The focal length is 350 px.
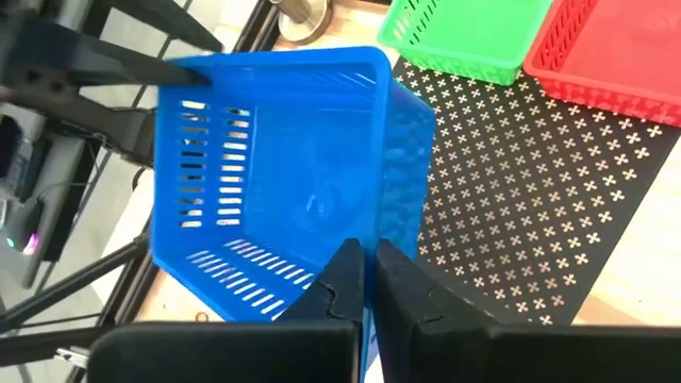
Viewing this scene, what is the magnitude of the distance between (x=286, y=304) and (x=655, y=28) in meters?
0.301

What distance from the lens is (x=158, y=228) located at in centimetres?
19.7

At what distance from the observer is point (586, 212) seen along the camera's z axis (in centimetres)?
23.3

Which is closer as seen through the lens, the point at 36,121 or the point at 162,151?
the point at 162,151

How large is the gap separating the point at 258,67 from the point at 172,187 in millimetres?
105

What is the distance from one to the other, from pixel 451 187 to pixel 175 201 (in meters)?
0.204

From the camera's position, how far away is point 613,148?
0.233m

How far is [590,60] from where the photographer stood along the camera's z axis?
0.248 meters

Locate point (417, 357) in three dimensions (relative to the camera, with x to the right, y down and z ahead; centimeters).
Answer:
(1.4, 2.8, 5.9)

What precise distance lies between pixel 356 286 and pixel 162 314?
2.156 ft

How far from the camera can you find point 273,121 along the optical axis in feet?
0.677

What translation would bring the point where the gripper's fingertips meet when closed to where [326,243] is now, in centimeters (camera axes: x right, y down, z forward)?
(-1.7, 0.8, 8.0)

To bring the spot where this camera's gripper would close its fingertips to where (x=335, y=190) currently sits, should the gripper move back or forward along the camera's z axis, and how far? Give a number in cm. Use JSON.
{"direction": "forward", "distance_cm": 7.3}

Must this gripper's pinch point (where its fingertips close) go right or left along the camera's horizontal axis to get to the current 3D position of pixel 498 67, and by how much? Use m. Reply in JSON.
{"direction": "right", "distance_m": 0.096}

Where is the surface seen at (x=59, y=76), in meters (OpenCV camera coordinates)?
(-0.125, -0.053, 0.154)

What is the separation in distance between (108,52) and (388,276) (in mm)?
159

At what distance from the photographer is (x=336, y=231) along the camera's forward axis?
18.4 centimetres

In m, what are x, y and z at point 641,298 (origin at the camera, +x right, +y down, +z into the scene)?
(0.190, 0.066, 0.214)

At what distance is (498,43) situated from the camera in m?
0.284

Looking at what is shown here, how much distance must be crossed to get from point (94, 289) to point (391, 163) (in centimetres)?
84.1

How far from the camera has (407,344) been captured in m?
0.065

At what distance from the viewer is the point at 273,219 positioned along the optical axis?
21.1cm

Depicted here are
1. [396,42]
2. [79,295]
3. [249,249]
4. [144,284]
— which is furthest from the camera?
[79,295]

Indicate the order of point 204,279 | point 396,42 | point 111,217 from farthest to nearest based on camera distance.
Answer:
1. point 111,217
2. point 396,42
3. point 204,279

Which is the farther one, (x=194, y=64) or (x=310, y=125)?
(x=310, y=125)

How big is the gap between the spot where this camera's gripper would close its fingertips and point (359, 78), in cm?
5.7
